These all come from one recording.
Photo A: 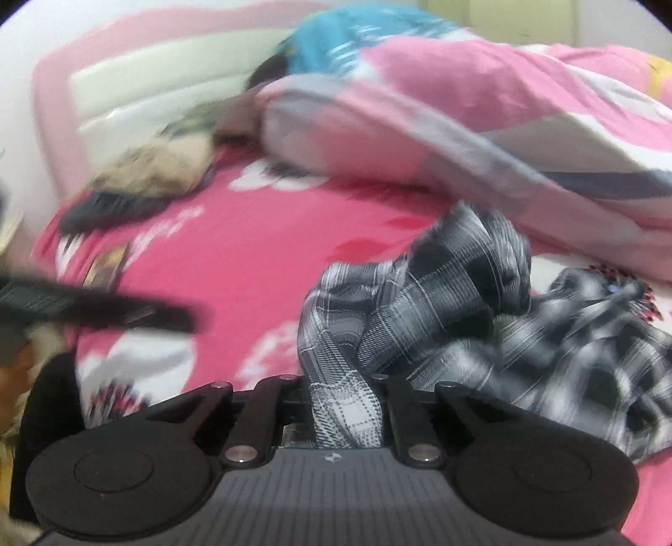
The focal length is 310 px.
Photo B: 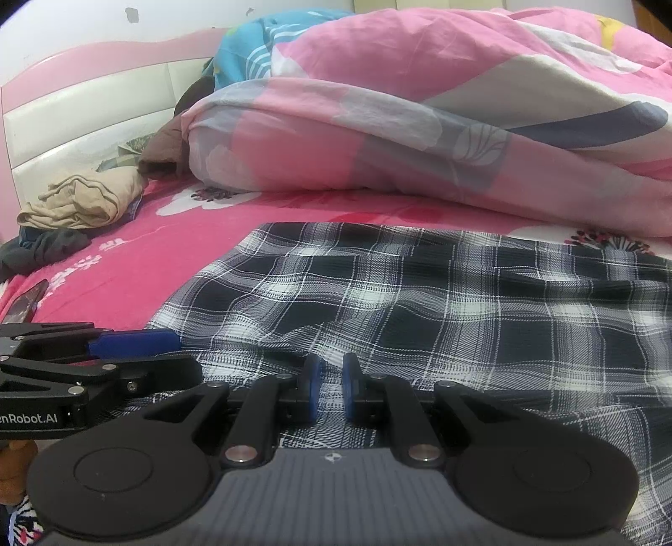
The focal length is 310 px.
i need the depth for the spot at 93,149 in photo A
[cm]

68 cm.

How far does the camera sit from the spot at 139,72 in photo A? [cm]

The depth is 67 cm.

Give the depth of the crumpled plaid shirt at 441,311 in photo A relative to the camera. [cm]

13 cm from the camera.

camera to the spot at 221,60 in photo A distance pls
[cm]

The camera is 84 cm from the spot at 221,60 in photo A.

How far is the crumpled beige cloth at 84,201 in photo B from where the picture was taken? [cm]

38 cm, roughly.

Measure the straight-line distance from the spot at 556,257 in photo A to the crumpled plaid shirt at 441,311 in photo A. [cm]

Roughly 30 cm in a straight line.

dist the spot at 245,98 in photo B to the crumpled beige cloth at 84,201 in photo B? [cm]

Straight line: 31 cm.

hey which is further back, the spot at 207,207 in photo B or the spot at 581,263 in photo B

The spot at 207,207 in photo B, by depth.

